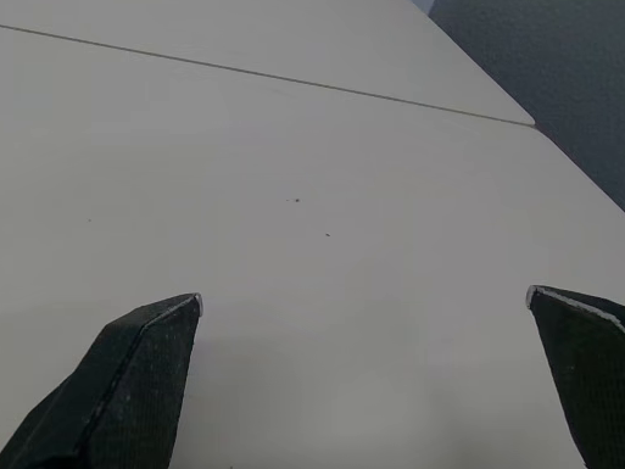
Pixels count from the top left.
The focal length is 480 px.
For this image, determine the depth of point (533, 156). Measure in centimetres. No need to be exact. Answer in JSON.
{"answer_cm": 30}
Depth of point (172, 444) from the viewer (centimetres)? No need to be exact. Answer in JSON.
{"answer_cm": 8}
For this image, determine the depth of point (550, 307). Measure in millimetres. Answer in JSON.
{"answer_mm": 90}
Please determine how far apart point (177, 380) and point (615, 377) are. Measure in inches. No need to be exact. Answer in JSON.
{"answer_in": 3}
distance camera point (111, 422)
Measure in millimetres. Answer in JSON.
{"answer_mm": 62}
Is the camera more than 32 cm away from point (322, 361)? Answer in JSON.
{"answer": false}
